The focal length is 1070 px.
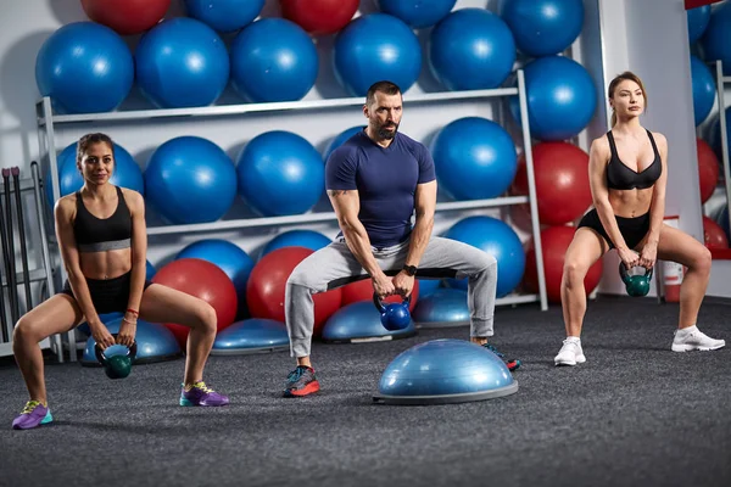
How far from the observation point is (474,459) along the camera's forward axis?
3139mm

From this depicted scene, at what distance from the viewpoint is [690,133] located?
7422mm

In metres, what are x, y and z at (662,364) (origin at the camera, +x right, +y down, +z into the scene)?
(1.31, 0.53, 4.72)

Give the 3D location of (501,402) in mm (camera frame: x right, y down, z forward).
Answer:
(517, 605, 4070)

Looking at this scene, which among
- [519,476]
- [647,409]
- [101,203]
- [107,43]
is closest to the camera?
[519,476]

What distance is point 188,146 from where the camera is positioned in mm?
6871

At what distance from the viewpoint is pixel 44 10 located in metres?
7.22

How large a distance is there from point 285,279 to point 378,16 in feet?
6.54

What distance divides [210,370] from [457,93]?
2931 mm

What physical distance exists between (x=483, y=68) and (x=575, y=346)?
9.84 feet

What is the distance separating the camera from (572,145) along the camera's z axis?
7.90 m

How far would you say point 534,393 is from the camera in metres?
4.21

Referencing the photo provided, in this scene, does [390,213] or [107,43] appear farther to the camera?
[107,43]

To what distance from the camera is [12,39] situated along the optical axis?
7152 mm

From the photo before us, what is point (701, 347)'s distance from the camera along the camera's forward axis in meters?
5.04

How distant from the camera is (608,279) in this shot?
8.21 meters

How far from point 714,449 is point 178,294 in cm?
228

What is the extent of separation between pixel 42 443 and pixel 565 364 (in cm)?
233

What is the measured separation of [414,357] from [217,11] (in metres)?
3.62

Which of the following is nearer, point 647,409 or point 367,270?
point 647,409

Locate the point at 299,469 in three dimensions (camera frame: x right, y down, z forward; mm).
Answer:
(-196, 669, 3166)

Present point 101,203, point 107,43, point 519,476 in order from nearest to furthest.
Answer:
point 519,476 < point 101,203 < point 107,43

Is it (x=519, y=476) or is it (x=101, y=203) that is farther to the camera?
(x=101, y=203)
